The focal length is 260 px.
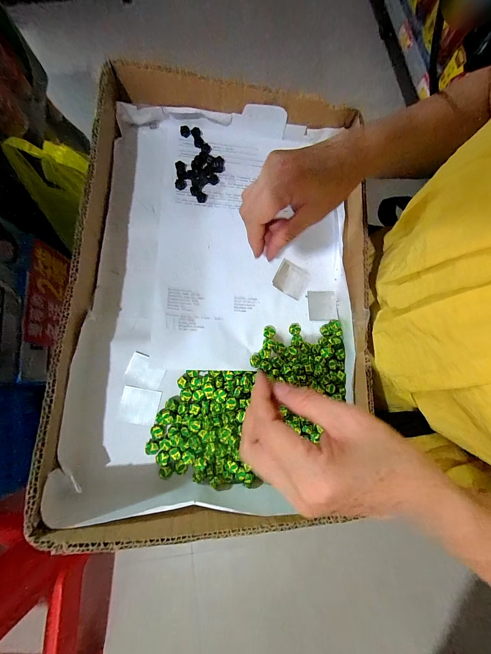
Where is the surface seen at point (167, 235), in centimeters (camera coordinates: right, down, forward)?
(-8.8, -10.4, 29.4)

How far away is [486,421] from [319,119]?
1.166 ft

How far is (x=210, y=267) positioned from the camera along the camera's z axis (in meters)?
0.300

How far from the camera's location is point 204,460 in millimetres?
250

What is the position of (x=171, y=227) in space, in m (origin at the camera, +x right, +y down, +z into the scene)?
(-0.084, -0.114, 0.297)

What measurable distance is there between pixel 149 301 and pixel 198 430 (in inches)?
5.60

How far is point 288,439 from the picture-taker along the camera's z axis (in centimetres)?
15.6

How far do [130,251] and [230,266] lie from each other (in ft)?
0.363

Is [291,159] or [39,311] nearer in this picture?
[291,159]

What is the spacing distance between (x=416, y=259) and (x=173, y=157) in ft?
0.958

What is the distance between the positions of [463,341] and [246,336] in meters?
0.188

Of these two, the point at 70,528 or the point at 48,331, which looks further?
the point at 48,331

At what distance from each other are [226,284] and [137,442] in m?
0.187

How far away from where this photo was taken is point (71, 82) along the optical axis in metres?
0.985

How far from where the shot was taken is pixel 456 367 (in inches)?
6.21

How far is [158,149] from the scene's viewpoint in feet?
1.047

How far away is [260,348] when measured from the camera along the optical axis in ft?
0.945

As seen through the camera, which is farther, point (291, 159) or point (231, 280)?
point (231, 280)

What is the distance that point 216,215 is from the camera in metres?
0.309

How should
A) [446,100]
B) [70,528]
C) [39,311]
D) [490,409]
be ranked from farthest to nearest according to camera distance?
[39,311] → [446,100] → [70,528] → [490,409]

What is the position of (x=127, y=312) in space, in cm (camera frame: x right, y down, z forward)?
(-12.4, -1.5, 27.5)

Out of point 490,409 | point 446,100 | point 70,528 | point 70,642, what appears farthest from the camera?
point 70,642

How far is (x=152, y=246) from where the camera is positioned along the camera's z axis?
0.950ft
